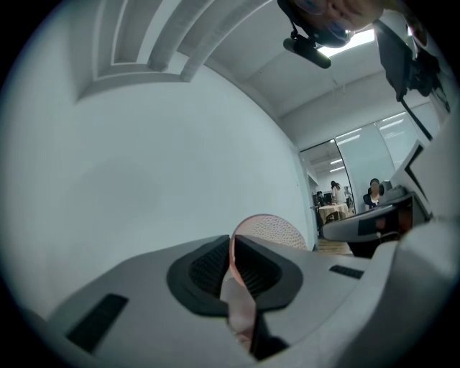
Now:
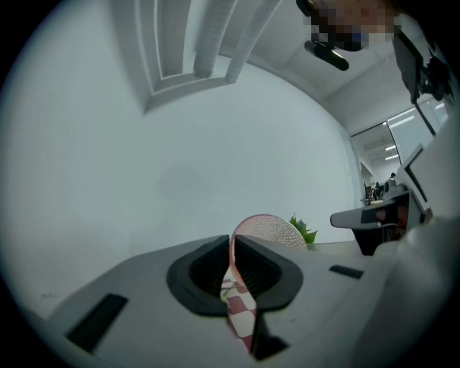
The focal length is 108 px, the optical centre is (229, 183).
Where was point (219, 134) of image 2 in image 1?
[153, 133]
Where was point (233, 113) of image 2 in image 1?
[177, 112]
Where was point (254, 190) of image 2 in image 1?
[193, 206]
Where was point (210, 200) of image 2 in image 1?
[132, 222]
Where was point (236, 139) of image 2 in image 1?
[174, 142]
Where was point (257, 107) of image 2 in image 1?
[208, 111]
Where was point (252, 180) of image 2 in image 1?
[190, 193]
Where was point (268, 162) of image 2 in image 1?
[212, 172]
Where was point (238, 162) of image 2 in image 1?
[173, 170]
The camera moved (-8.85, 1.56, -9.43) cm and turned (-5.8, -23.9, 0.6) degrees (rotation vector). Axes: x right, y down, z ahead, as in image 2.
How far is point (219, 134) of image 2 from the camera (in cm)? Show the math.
Match in image 1: (153, 133)
Lens distortion: too large to triangulate
Estimated depth ≈ 52.8 cm
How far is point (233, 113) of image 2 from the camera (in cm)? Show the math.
Match in image 1: (177, 112)
Lens distortion: too large to triangulate
Estimated depth ≈ 57.8 cm
